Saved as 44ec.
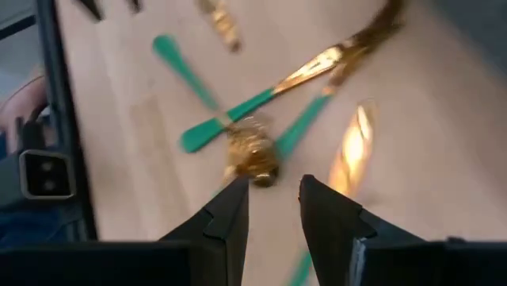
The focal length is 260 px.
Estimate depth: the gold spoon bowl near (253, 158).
Roughly 23.1 cm from the viewpoint.
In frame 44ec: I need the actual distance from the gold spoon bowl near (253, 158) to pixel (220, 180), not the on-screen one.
The distance is about 3.6 cm.
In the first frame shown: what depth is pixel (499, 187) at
Roughly 19.9 cm from the viewpoint.
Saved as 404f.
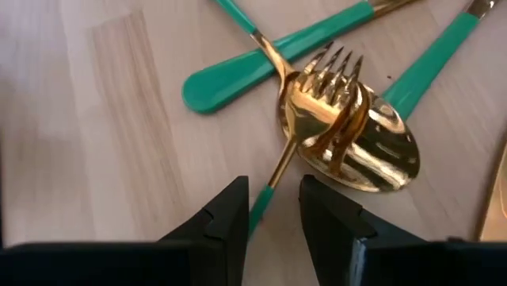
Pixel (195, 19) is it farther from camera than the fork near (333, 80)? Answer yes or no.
Yes
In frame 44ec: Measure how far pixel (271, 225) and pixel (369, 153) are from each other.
Roughly 10.4 cm.
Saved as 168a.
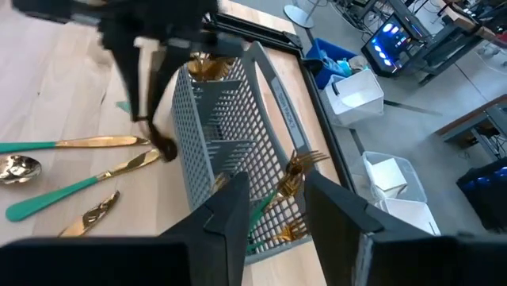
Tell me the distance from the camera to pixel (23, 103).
It's roughly 38.8 cm from the lens.
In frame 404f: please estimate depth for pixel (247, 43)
13.4 cm, roughly.
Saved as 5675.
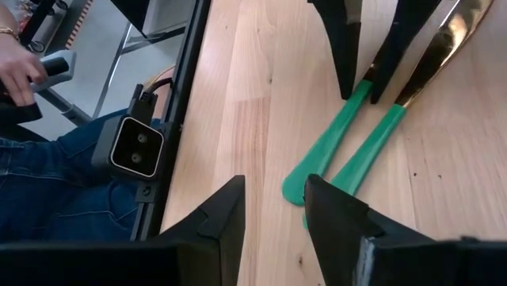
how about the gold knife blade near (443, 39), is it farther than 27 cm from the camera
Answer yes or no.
No
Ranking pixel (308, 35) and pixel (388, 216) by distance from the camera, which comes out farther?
Pixel (308, 35), I'd say.
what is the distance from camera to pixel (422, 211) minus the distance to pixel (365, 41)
Looks like -5.7 cm.
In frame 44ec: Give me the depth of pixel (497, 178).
The camera is 20.0 cm from pixel (497, 178).
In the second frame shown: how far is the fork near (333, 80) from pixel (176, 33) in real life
Just about 8.8 cm.
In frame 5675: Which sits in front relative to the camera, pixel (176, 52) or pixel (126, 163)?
Pixel (126, 163) is in front.
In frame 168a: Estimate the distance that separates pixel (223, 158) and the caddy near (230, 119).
Close to 8.9 cm.
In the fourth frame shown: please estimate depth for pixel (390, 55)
Approximately 15.8 cm.
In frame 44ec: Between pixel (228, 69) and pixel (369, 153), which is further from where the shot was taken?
Pixel (228, 69), by depth.
